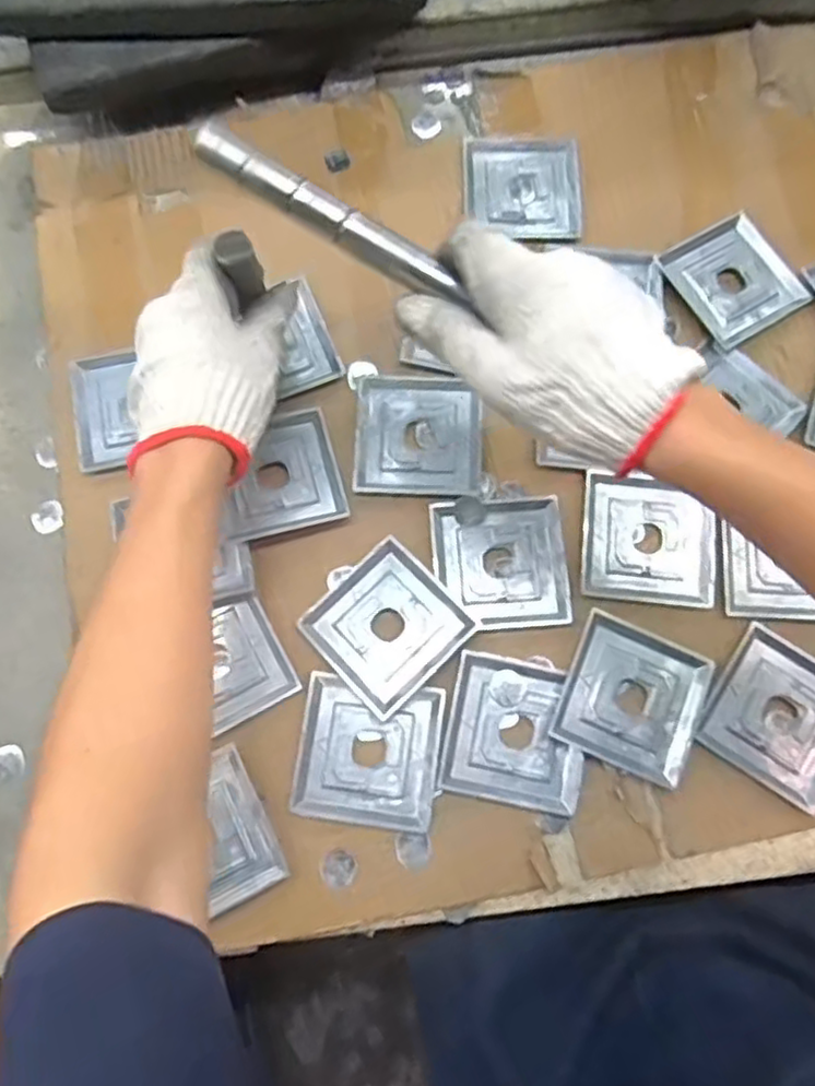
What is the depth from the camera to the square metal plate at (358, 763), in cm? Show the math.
Edge pixels: (428, 689), (407, 834)
True size across the line of sight ~ 9.6 cm
Size in the image = sqrt((428 - 407)**2 + (834 - 689)**2) = 147 px
Focal length ~ 730 px
Depth = focal length * true size / size in the image = 730 * 9.6 / 147 = 47.7 cm
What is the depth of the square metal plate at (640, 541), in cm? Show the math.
Edge pixels: (648, 476), (648, 604)
True size across the line of sight ~ 8.8 cm
Size in the image = 604 - 476 = 128 px
Depth = focal length * true size / size in the image = 730 * 8.8 / 128 = 50.2 cm
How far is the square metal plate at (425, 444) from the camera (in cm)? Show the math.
Edge pixels: (354, 437), (482, 437)
True size across the line of sight ~ 9.3 cm
Size in the image = 482 - 354 = 128 px
Depth = focal length * true size / size in the image = 730 * 9.3 / 128 = 53.0 cm
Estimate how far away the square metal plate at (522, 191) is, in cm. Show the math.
Edge pixels: (464, 191), (581, 191)
True size across the line of sight ~ 9.3 cm
Size in the image = 581 - 464 = 117 px
Depth = focal length * true size / size in the image = 730 * 9.3 / 117 = 58.0 cm
